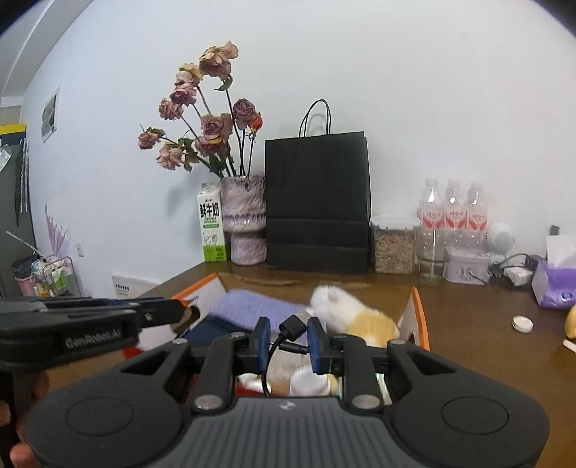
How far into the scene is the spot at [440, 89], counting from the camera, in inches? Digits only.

19.7

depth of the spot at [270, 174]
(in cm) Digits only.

63.5

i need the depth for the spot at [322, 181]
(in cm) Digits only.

59.4

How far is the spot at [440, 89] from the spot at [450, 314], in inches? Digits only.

21.6

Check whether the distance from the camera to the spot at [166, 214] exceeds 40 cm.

Yep.

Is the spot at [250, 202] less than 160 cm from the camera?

Yep.

